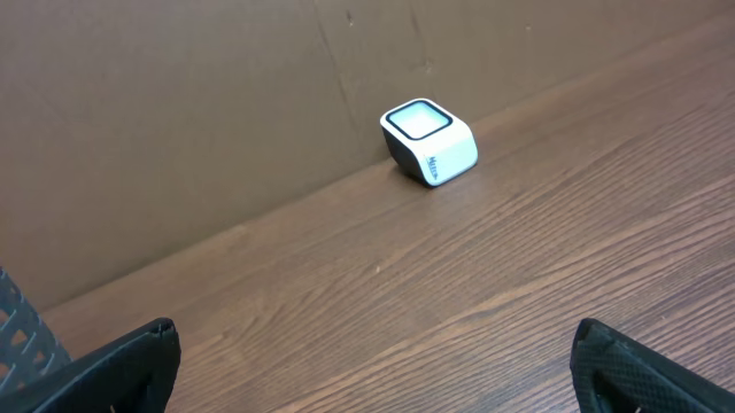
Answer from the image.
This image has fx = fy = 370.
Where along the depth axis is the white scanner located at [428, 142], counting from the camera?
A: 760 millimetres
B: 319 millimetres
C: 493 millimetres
C
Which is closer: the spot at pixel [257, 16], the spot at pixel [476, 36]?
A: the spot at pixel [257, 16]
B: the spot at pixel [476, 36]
A
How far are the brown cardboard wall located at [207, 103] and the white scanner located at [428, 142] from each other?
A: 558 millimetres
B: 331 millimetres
B
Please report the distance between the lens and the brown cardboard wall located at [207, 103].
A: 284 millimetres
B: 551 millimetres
B
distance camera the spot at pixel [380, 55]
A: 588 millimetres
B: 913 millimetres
A
